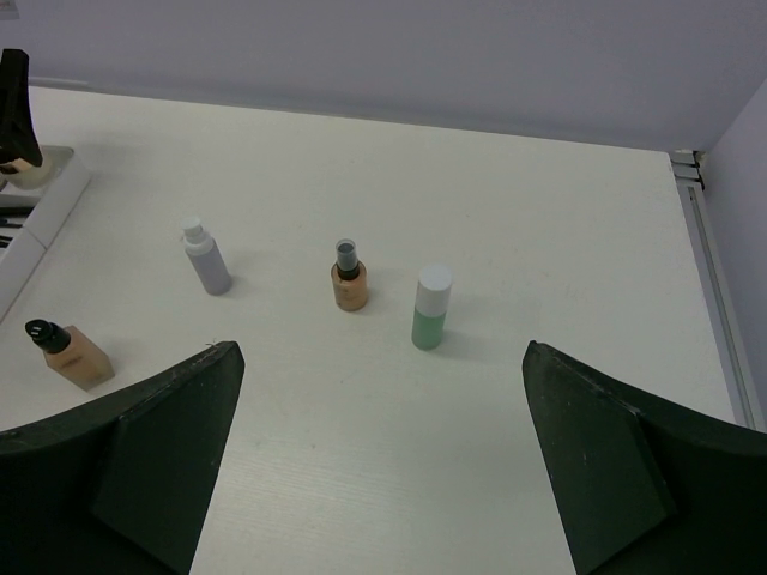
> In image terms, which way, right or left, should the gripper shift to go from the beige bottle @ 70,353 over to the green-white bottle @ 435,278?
Right.
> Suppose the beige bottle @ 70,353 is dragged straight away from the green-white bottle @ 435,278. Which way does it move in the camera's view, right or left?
Left.
